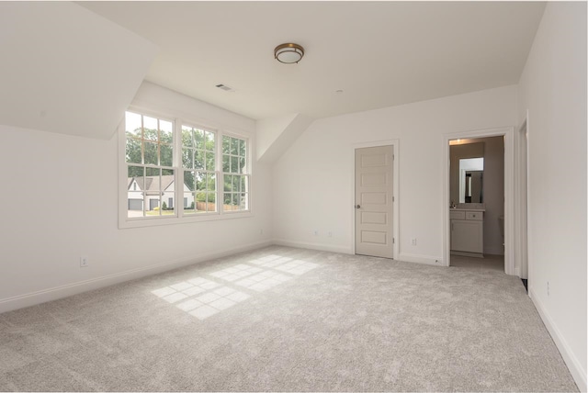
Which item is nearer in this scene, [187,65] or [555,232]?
[555,232]

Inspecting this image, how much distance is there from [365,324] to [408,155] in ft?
10.5

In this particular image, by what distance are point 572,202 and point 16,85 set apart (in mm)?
4485

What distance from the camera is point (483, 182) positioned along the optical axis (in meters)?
5.41

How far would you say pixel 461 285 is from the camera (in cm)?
351

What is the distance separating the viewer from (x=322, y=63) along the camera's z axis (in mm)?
3328

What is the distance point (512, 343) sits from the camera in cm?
214

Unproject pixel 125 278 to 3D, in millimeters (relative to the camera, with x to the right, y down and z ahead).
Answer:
(-2193, 1070, 3709)

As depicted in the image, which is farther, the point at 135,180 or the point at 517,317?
the point at 135,180

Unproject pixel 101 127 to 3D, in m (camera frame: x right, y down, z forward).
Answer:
(-2.27, -0.82, 3.37)

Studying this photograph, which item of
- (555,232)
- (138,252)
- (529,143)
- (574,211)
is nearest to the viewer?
(574,211)

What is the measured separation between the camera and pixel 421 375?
1789mm

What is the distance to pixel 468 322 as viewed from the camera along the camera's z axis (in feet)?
8.18

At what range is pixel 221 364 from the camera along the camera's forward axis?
6.24 ft

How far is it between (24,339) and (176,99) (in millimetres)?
3363

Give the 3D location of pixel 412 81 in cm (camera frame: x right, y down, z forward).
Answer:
(160, -155, 383)

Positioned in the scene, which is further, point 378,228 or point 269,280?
point 378,228

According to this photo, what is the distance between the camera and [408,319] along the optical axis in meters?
2.58

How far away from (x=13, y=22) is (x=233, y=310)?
2.99 meters

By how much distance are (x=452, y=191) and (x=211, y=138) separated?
15.7ft

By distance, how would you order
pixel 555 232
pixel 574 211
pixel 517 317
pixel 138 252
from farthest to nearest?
pixel 138 252, pixel 517 317, pixel 555 232, pixel 574 211

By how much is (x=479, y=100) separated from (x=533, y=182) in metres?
1.83

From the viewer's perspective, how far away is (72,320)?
2.57m
